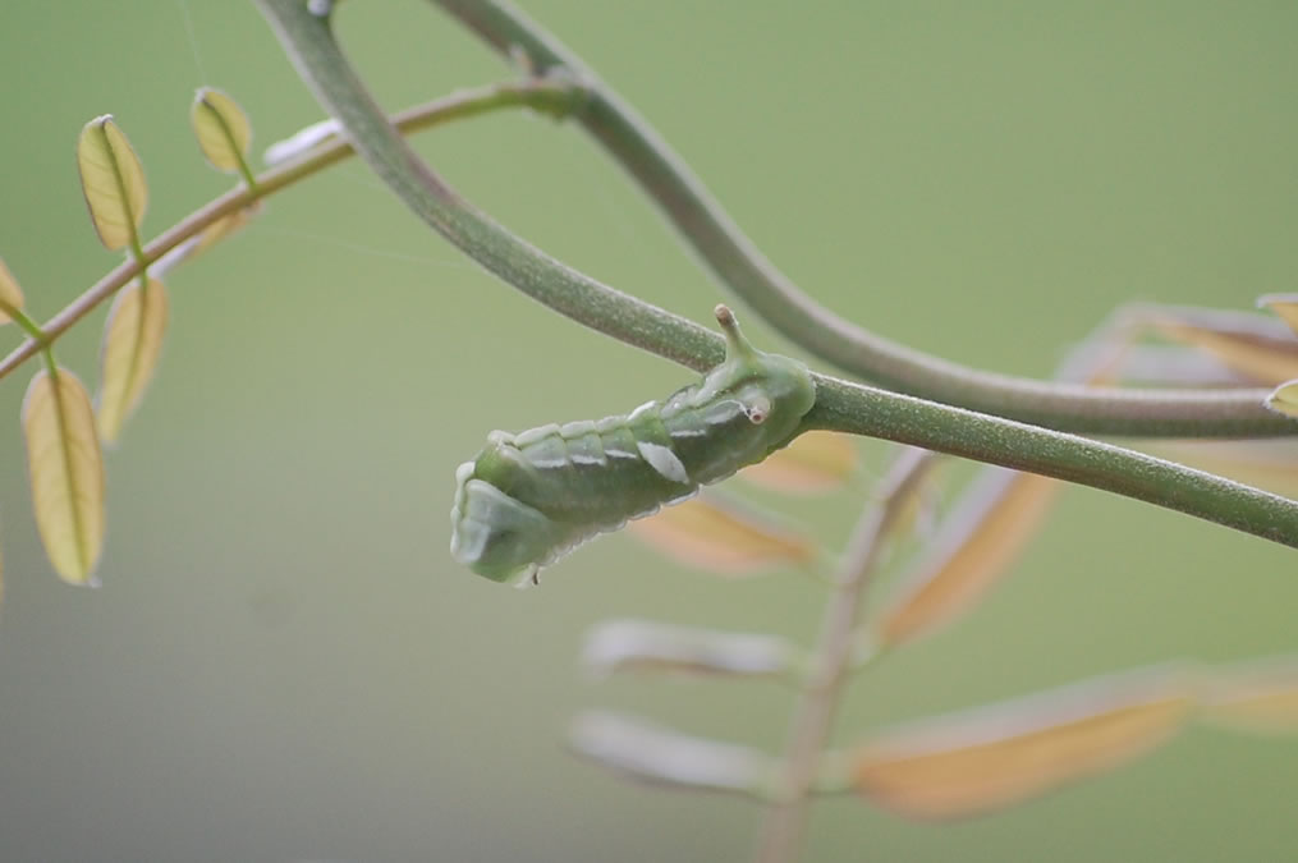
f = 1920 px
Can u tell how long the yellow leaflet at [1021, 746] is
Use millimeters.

30 mm.

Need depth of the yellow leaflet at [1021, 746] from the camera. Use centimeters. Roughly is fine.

16 cm.

